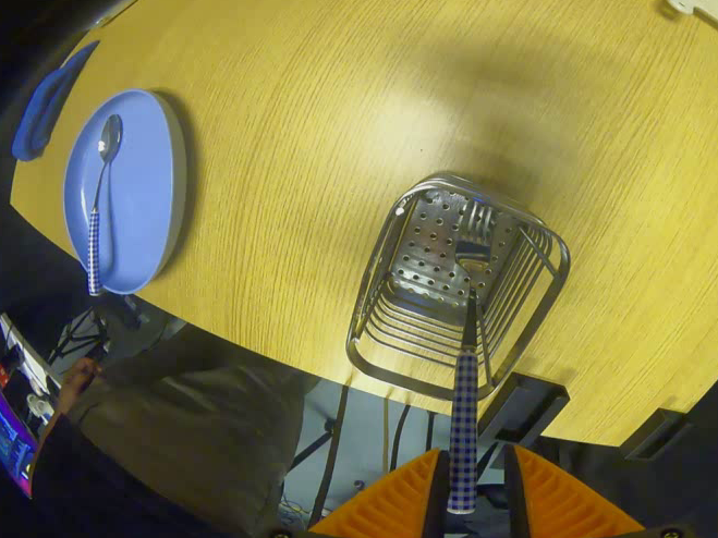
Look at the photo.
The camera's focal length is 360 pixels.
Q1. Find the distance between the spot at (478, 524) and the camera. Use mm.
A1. It's roughly 688 mm from the lens.

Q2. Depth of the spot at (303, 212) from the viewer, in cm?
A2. About 25.7 cm.

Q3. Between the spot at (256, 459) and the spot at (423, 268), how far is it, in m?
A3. The distance is about 0.360 m.

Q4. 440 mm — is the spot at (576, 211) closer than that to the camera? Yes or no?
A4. Yes.

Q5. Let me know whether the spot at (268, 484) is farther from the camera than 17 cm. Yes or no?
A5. Yes.

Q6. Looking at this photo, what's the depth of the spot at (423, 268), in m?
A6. It's roughly 0.230 m from the lens.

